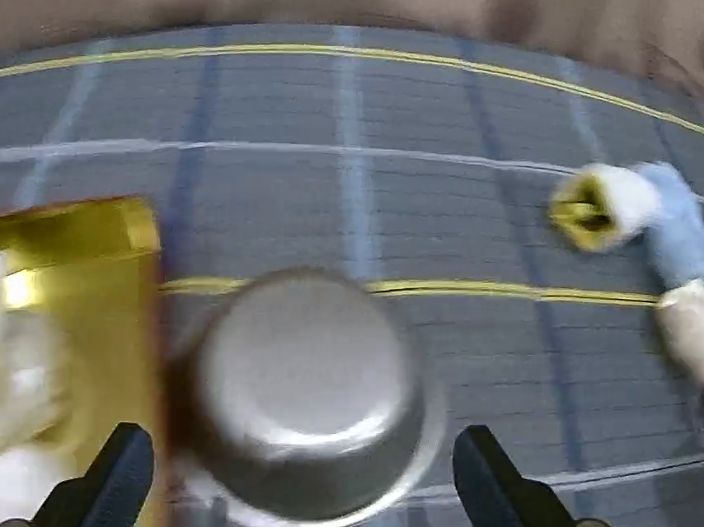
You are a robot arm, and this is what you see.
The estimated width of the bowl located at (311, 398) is 4.0 inches.
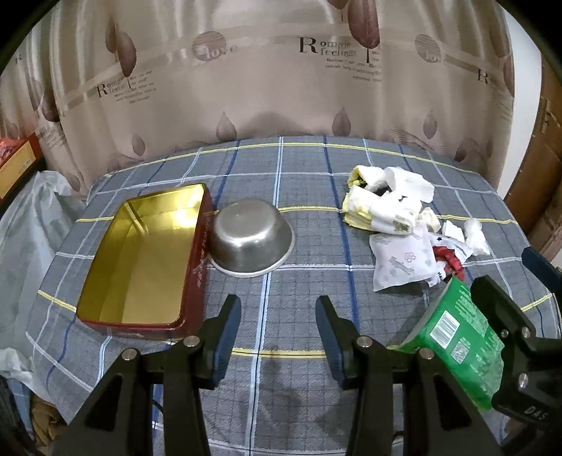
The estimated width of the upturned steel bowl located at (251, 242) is 4.6 inches.
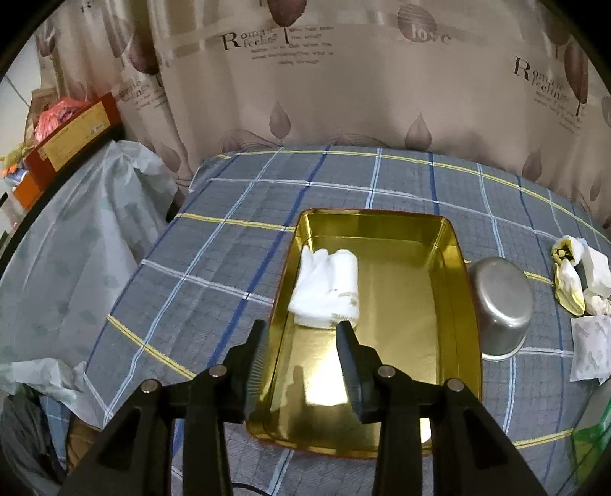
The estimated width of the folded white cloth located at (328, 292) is 2.3 inches.
